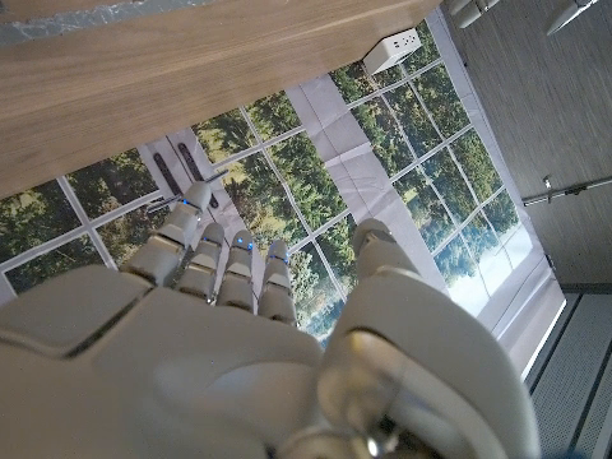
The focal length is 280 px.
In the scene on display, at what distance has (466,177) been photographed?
0.872 m

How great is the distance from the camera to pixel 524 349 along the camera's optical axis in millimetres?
847

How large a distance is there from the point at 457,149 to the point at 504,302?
423 mm

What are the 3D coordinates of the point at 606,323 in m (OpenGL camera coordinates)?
(1.593, -0.468, -1.659)

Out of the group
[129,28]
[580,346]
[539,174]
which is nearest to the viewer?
[129,28]

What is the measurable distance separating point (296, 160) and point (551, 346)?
186.8cm

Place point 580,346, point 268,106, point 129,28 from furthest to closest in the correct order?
point 580,346
point 268,106
point 129,28

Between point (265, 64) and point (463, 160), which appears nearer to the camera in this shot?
point (265, 64)

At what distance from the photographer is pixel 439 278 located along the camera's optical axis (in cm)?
74.7

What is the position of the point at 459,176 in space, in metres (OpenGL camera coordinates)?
(0.434, 0.138, -0.861)

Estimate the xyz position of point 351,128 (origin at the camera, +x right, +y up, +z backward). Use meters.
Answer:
(0.106, 0.228, -0.714)

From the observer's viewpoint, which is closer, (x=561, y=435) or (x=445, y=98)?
(x=445, y=98)

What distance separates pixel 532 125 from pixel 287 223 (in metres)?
1.771

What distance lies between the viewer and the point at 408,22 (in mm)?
733

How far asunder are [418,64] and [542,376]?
1597 millimetres

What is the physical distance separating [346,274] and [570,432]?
1.432 metres

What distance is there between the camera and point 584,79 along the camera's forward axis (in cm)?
149.6

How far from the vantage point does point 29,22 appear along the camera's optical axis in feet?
0.655

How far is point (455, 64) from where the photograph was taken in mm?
937

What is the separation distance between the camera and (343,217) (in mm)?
648

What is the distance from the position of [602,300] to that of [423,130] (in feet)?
5.835

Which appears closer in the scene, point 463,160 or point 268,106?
point 268,106

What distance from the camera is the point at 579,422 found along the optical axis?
131.5 cm
